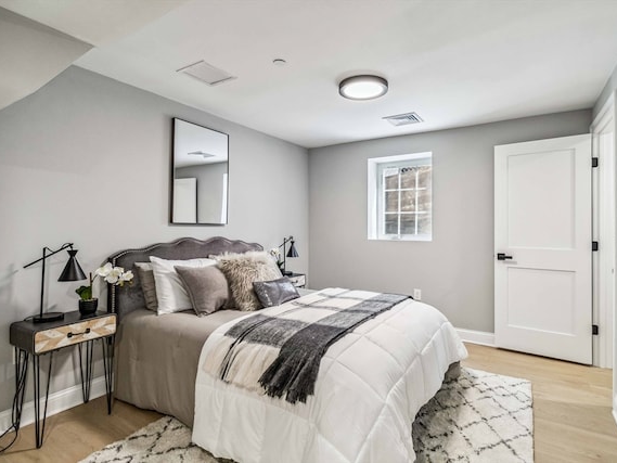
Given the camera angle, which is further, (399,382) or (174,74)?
(174,74)

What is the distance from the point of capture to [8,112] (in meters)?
2.31

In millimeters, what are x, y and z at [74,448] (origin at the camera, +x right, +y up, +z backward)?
(-1357, -1259, -2106)

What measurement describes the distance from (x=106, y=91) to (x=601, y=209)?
4384mm

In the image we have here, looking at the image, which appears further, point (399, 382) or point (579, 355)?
point (579, 355)

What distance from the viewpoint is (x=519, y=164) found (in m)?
3.61

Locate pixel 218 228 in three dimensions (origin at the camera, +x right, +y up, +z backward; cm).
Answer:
(-95, 3, -379)

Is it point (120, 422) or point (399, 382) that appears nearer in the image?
point (399, 382)

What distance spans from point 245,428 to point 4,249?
6.18ft

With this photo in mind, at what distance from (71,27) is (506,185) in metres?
3.78

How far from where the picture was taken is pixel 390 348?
194 cm

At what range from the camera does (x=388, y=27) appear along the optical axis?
80.7 inches

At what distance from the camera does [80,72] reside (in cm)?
265

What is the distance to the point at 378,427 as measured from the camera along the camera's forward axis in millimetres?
1548

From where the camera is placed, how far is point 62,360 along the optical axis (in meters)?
2.56

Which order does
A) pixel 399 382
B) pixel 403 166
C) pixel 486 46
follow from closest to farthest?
pixel 399 382 → pixel 486 46 → pixel 403 166

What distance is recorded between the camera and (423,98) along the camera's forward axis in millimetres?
3134

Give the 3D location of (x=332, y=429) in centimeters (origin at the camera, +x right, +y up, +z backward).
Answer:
(11, -86, -155)

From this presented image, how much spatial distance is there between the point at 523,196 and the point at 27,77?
158 inches

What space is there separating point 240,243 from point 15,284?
1.98 meters

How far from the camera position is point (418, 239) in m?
4.46

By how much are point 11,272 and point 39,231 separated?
30 cm

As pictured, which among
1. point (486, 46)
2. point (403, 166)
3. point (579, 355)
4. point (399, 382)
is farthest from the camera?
point (403, 166)
